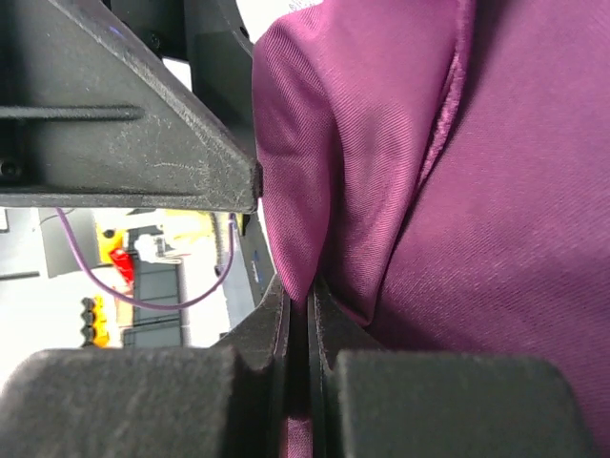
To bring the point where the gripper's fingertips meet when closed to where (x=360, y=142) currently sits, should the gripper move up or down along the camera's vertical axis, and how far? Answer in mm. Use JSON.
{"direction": "up", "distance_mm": 45}

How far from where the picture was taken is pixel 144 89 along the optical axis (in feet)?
0.296

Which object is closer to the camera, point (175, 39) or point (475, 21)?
point (475, 21)

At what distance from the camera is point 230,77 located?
159 mm

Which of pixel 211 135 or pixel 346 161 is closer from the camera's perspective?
pixel 211 135

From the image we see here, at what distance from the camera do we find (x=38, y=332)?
2.602m

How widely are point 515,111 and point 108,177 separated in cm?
10.0

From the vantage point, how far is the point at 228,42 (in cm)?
15.6

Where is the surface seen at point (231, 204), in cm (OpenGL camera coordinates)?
(-1.8, 0.7, -9.1)

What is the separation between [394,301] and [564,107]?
0.228ft

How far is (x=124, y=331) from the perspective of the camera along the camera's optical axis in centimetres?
232.9

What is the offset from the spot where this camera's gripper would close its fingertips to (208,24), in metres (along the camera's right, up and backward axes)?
(-0.040, 0.109, -0.010)

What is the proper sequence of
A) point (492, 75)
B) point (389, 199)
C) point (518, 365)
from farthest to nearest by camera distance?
point (389, 199) > point (492, 75) > point (518, 365)

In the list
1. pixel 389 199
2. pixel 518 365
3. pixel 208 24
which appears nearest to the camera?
pixel 518 365

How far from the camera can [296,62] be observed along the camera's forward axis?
108 millimetres

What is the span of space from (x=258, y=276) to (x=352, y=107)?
0.979 feet

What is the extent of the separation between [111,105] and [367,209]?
7.5 centimetres

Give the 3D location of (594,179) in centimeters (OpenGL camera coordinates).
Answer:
(4.9, 0.9, -6.2)

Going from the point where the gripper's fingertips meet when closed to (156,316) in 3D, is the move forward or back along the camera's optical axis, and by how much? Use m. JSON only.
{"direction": "forward", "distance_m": 2.226}

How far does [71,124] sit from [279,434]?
9.4 cm

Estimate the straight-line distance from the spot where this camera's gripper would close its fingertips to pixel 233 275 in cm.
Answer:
46.3

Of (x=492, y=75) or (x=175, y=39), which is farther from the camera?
(x=175, y=39)

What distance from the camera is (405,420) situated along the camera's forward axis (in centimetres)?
3.0

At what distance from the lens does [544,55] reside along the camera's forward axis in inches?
2.70

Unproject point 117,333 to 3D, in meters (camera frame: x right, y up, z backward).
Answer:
(-1.214, -0.648, -2.405)

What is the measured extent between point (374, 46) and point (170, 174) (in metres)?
0.063

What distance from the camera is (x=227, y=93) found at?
162 mm
